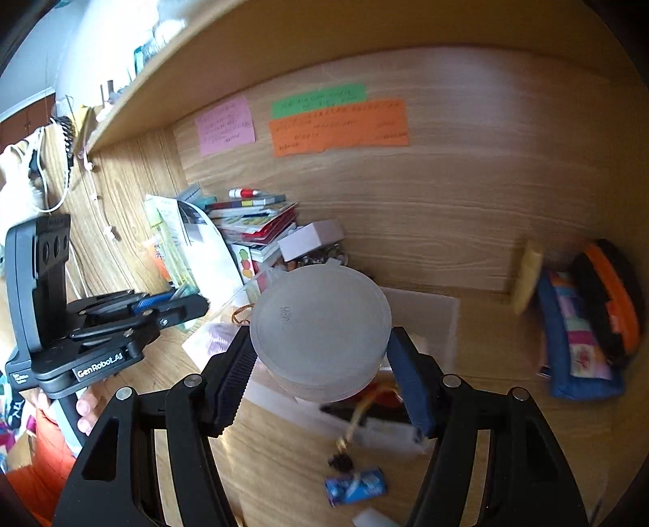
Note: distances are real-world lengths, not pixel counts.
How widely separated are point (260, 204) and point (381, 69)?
263 millimetres

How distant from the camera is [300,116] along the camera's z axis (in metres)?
0.311

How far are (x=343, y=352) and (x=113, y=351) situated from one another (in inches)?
4.88

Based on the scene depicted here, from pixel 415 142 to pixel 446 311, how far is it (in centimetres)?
20.6

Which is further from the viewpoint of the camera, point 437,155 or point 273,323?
point 437,155

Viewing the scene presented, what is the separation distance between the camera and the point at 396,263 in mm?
378

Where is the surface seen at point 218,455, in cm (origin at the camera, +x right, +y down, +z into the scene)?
(-10.8, 19.7, 19.6)

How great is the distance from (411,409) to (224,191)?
1.605 feet

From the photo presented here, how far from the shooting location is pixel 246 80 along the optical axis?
25.9 centimetres

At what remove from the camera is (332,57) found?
231 millimetres

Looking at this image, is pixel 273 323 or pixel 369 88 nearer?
pixel 273 323

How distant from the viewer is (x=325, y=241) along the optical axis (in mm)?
343

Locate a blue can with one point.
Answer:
(356,491)

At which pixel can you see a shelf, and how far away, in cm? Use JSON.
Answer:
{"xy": [203, 73], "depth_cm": 18.2}

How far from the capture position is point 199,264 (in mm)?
406

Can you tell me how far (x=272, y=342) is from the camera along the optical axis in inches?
4.11

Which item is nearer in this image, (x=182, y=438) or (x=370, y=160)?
(x=182, y=438)

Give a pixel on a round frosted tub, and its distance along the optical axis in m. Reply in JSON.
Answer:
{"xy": [321, 328], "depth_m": 0.105}

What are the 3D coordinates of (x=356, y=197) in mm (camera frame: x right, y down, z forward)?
(52, -106, 351)

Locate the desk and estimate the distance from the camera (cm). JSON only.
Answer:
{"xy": [284, 458], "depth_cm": 19.2}

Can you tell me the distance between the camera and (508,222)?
0.860ft
